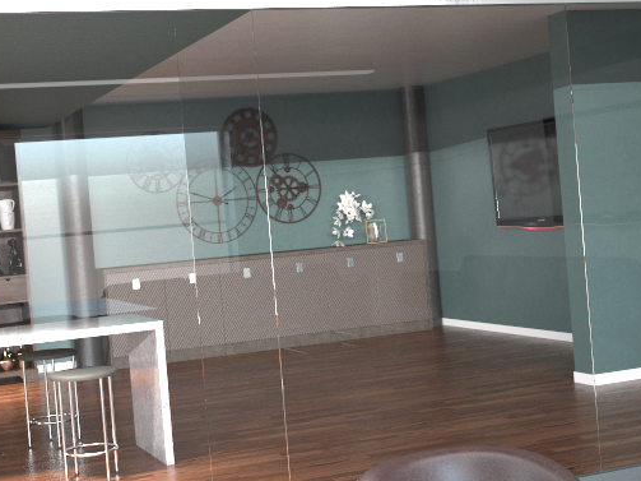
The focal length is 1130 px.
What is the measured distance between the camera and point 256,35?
152 inches

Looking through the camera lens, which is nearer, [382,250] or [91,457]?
[91,457]

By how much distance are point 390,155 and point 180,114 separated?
2.59ft

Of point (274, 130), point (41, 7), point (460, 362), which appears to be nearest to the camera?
point (41, 7)

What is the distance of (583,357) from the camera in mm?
4371

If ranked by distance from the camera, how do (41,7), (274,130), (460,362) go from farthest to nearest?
(460,362) > (274,130) > (41,7)

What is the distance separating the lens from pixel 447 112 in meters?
4.14

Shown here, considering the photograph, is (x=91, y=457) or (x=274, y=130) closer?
(x=91, y=457)

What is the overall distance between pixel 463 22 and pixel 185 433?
1.79 metres

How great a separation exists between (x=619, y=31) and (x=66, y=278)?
7.68 ft

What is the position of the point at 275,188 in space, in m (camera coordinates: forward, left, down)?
(3.88, 0.15, -0.18)

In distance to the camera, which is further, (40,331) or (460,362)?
(460,362)

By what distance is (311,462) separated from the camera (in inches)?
154

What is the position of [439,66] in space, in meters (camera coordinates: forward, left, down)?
(4.13, -0.43, -0.63)

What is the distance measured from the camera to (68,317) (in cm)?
359

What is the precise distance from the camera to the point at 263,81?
3859 millimetres

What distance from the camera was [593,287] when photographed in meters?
4.39

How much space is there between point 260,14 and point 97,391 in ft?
4.53

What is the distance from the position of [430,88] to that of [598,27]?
0.78 meters

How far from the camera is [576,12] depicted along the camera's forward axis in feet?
14.3

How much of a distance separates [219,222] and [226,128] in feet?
1.05

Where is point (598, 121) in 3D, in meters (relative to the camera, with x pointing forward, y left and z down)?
(4.40, -1.06, -0.45)

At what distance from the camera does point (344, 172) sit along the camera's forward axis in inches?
157
